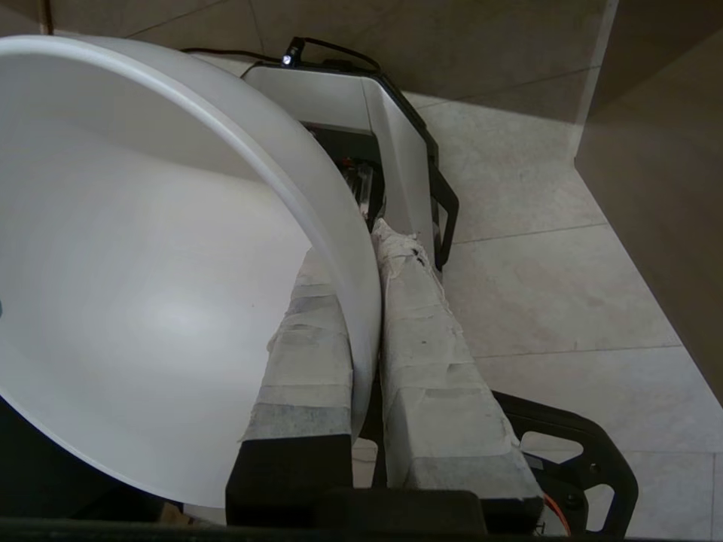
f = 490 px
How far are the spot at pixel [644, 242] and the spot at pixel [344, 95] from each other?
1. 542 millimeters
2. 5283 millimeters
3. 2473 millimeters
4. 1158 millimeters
1
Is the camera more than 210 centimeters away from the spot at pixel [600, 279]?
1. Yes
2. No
2
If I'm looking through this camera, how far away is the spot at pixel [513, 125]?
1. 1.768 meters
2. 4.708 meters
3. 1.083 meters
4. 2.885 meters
3
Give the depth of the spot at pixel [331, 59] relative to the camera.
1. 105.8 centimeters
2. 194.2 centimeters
1
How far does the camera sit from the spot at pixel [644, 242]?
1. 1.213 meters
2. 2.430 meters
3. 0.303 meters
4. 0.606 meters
4
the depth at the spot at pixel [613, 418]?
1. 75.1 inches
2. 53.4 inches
2
